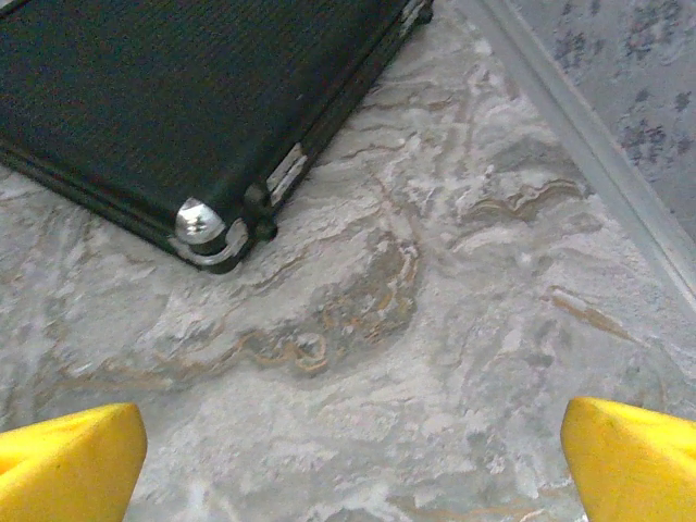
Depth to the surface at (151,200), please.
Approximately 19.6 cm.
The surface at (439,265) vs the surface at (483,395), which is nearer the lens?
The surface at (483,395), by the look of it.
How far is the surface at (128,482) from me, looking through this camera?
It's roughly 8.8 cm from the lens.
Compute the depth of the surface at (485,51) in camera coordinates.
34.4 cm from the camera.
Determine the distance from the surface at (151,200) to the surface at (402,409).
Estimated: 15.9 cm.
